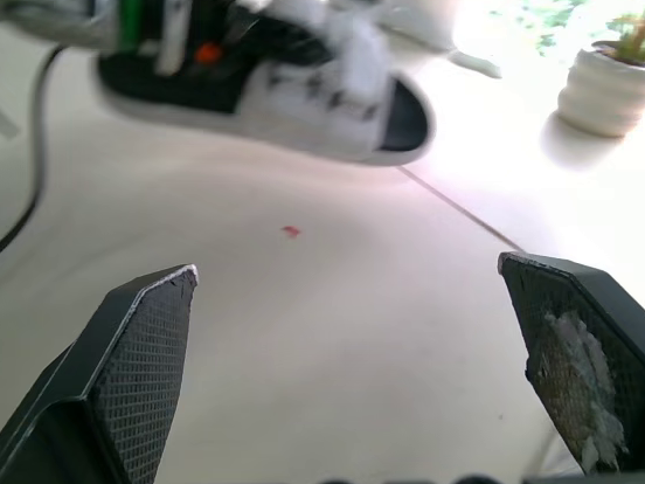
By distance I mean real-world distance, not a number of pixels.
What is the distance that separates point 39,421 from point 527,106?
555 millimetres

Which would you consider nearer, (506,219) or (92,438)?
(92,438)

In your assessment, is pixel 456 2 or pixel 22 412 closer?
pixel 22 412

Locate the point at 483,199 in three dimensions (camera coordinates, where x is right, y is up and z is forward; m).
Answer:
(0.130, 0.035, 0.370)

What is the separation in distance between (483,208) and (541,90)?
0.920ft

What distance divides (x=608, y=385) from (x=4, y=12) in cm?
26.9

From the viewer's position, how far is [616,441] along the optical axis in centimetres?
6.4

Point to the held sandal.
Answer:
[316, 81]

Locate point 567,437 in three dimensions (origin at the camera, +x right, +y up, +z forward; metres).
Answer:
(0.041, -0.033, 0.076)

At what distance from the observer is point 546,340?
3.23 inches

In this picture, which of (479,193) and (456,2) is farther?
(456,2)

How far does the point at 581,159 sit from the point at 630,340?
1.433ft

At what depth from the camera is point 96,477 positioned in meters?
0.063

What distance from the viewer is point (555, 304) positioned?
7.9 cm

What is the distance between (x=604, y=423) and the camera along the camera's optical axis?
6.6cm

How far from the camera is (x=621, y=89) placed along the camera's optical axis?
451mm

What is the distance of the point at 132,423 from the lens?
68mm

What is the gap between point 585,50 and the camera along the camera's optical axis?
1.502 feet
